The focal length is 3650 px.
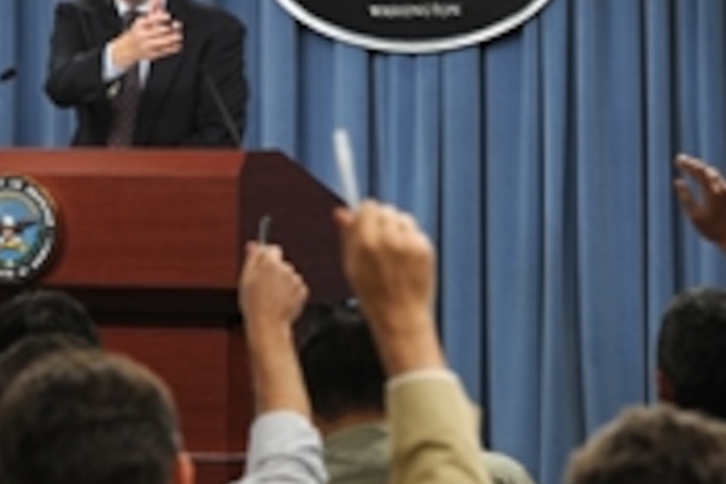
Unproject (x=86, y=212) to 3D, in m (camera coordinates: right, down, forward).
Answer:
(-0.53, -0.06, 7.03)

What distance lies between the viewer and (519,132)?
1161 cm

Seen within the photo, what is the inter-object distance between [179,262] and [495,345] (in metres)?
4.73

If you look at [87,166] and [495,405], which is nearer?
[87,166]

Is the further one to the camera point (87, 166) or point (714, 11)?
point (714, 11)

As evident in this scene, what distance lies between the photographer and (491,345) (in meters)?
11.6

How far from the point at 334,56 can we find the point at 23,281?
4891 millimetres

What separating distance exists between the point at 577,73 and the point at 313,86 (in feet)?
2.93

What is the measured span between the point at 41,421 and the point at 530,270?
318 inches

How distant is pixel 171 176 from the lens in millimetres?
6974

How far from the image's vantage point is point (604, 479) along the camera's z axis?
3.50 m

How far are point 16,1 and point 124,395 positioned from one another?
863cm

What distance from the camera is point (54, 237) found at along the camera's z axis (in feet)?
22.9

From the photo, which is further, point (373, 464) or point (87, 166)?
point (87, 166)

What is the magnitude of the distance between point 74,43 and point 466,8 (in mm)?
3059

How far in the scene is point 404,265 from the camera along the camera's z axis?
3372mm

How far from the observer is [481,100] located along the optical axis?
38.3ft

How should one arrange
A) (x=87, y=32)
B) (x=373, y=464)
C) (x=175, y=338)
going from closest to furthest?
1. (x=373, y=464)
2. (x=175, y=338)
3. (x=87, y=32)

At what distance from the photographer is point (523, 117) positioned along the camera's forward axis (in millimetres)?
11570

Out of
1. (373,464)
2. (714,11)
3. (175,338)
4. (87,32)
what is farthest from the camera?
(714,11)

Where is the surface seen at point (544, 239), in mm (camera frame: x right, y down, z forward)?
(572, -8, 11547)

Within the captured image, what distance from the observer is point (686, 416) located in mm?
3703

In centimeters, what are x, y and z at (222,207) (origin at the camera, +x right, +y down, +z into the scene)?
(-27, -7, 690)
